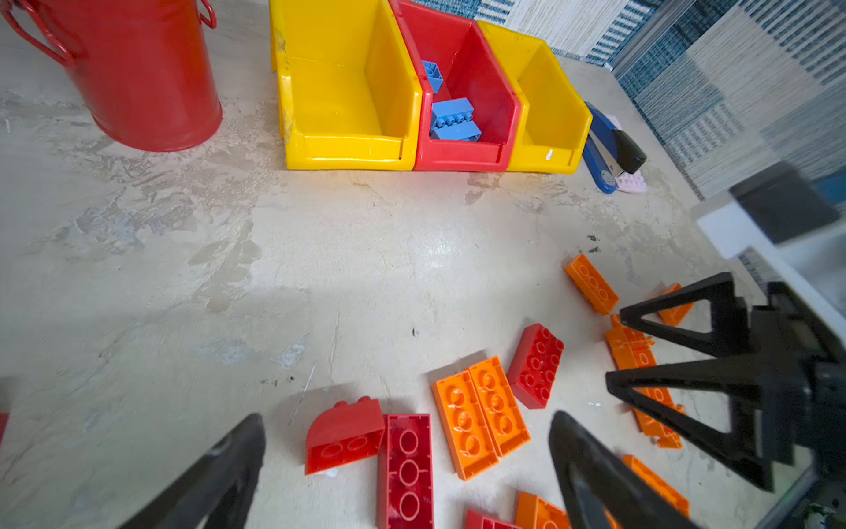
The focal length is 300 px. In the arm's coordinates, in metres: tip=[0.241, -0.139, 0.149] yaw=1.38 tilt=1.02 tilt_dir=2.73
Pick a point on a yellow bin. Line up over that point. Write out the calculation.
Yellow bin: pixel (549, 155)
Going straight down, the gripper lands at: (346, 430)
Gap right in the image ≈ 0.225 m
Gap up in the image ≈ 0.278 m
Image right, in the arm's axes = (cos(yaw), sin(yaw)) = (cos(1.38), sin(1.38)) = (0.190, 0.982)
Image up, in the arm's axes = (-sin(yaw), cos(yaw)) = (-0.982, 0.190)
Move = gap right · image right + gap up · image up = 0.225 · (0.190, 0.982) + 0.278 · (-0.982, 0.190) = (-0.230, 0.274) m
New position = tip + move = (0.241, -0.139) + (-0.230, 0.274) = (0.011, 0.135) m
Distance to move = √((-0.230)² + 0.274²) = 0.358 m
Already lined up (within 0.02 m)? 0.358 ≥ 0.02, so no
